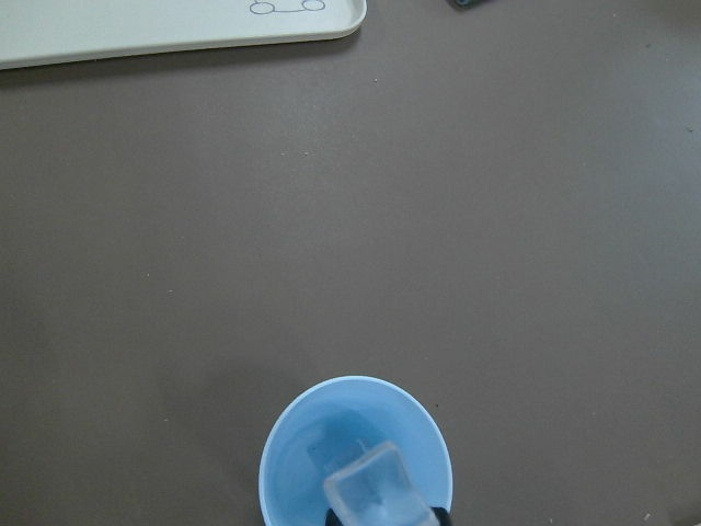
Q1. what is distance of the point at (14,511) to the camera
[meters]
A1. 0.237 meters

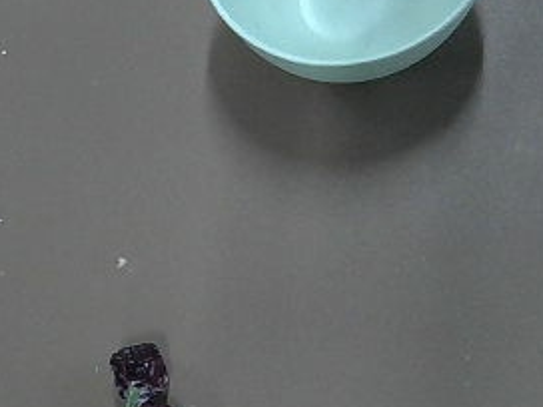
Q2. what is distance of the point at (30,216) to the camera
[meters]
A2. 0.465 meters

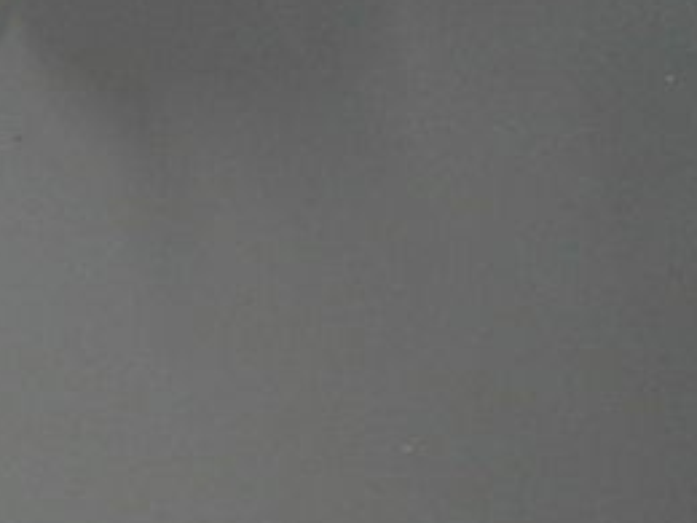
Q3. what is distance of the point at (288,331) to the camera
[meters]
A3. 0.401 meters

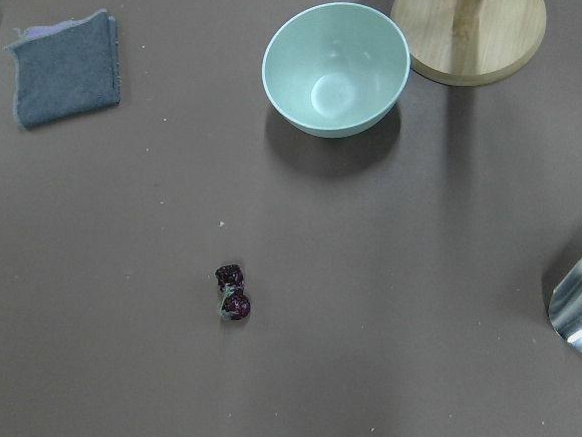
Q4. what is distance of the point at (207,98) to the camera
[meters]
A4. 0.497 meters

